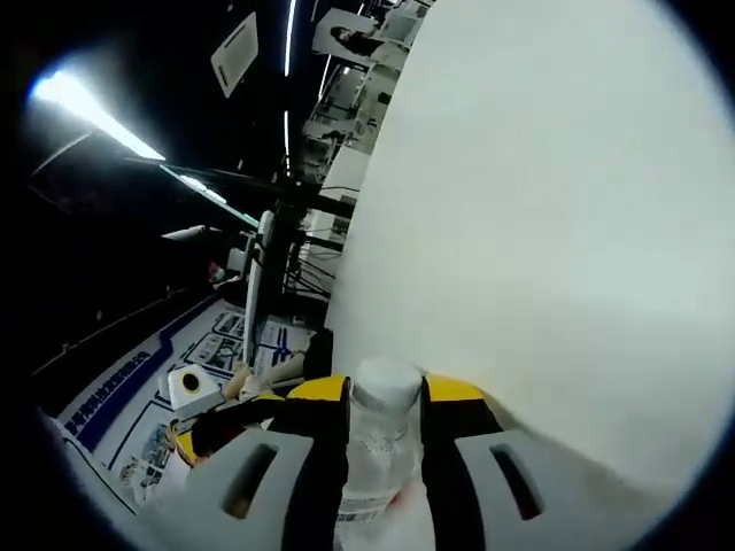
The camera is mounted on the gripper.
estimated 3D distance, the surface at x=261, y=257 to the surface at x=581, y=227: 37.6 cm
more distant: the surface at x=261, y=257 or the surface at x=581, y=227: The surface at x=261, y=257
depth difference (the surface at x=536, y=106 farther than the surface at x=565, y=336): 2.5 cm
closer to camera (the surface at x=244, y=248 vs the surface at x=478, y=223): The surface at x=478, y=223
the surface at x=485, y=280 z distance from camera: 10.9 cm
